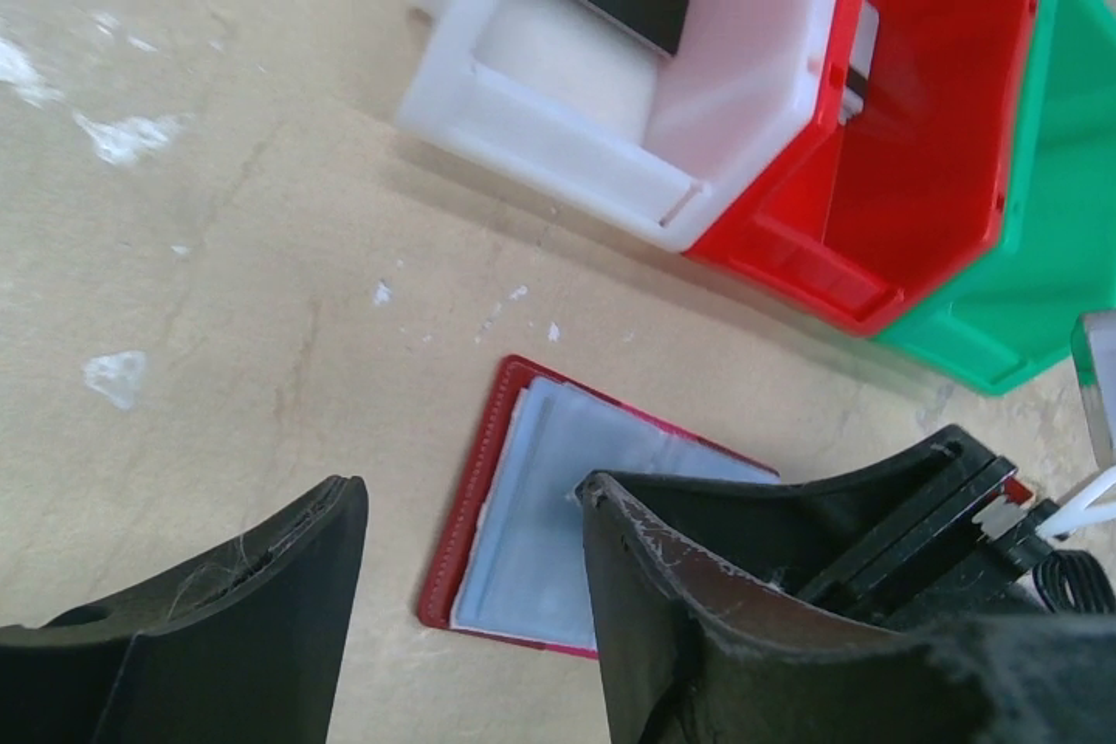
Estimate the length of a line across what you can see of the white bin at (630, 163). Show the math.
True size ≈ 13.1 cm
Edge pixels: (400, 126), (805, 126)
Size in pixels = 805 - 400 = 405 px
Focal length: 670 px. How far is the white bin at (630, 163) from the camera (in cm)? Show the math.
Depth = focal length × true size / size in pixels = 670 × 13.1 / 405 = 21.7 cm
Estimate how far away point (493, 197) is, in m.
0.25
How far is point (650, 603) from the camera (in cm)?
8.5
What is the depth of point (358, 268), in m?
0.23
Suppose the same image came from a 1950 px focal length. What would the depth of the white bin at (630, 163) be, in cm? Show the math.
Depth = focal length × true size / size in pixels = 1950 × 13.1 / 405 = 63.1 cm
